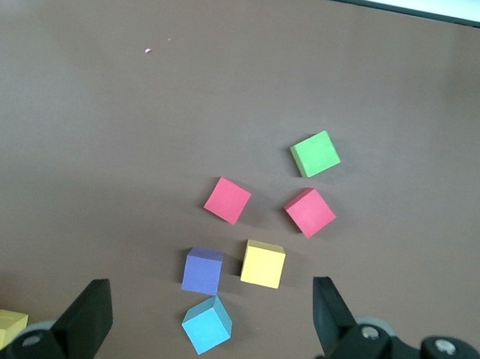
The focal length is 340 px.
To get my fingers lined up with the pink block seen at (309, 211), which way and how far do I move sideways?
A) left: 137mm
B) right: 137mm
B
What about the laid purple block seen at (202, 270), within 300mm of the jaw tips?
A) No
B) Yes
A
Is the yellow block seen at (263, 261) at a distance of less than 700mm from the tips of the gripper fingers?
A) No
B) Yes
B
distance camera the pink block seen at (309, 211)
A) 814mm
B) 1166mm
C) 568mm
C
